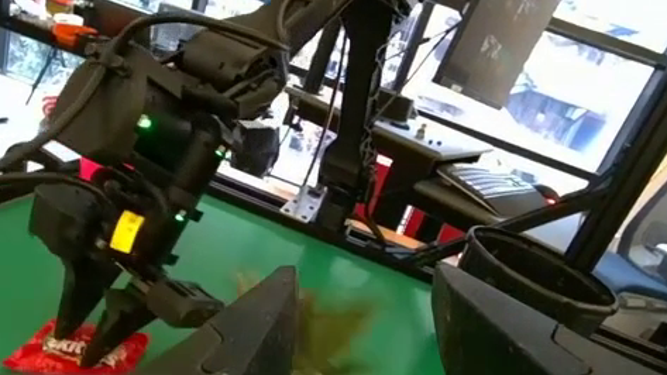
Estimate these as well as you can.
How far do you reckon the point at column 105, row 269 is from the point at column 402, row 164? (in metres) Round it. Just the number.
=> 0.8
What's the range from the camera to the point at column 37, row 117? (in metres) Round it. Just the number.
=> 3.0
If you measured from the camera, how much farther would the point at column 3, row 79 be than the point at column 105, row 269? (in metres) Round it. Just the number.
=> 3.0
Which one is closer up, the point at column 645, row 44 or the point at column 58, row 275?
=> point at column 58, row 275
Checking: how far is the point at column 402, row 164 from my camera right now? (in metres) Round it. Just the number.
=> 1.1
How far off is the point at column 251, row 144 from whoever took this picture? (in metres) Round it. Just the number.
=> 3.2
